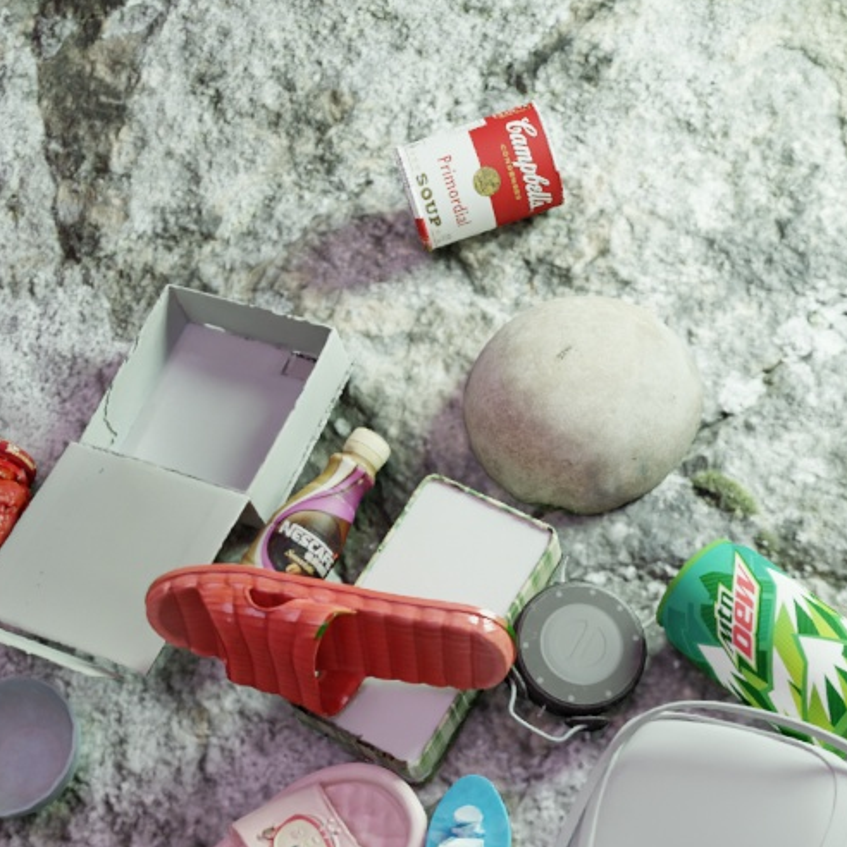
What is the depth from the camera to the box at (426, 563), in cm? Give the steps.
Edges: (500, 502), (349, 747)
Physical span across the line of sight ~ 20.3 cm
Span in pixels = sqrt((500 - 349)**2 + (747 - 502)**2) = 288 px
Focal length ~ 1580 px
Depth = focal length * physical span / span in pixels = 1580 * 20.3 / 288 = 111.4 cm
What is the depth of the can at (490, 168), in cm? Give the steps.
Edges: (409, 202), (552, 154)
Physical span across the line of sight ~ 12.0 cm
Span in pixels = sqrt((552 - 409)**2 + (202 - 154)**2) = 151 px
Depth = focal length * physical span / span in pixels = 1580 * 12.0 / 151 = 125.6 cm
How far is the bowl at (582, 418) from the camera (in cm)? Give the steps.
Edges: (462, 405), (703, 405)
Physical span across the line of sight ~ 17.6 cm
Span in pixels = 703 - 462 = 241 px
Depth = focal length * physical span / span in pixels = 1580 * 17.6 / 241 = 115.4 cm
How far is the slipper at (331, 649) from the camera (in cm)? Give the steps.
Edges: (146, 616), (504, 680)
Physical span across the line of sight ~ 23.9 cm
Span in pixels = sqrt((504 - 146)**2 + (680 - 616)**2) = 364 px
Depth = focal length * physical span / span in pixels = 1580 * 23.9 / 364 = 103.7 cm
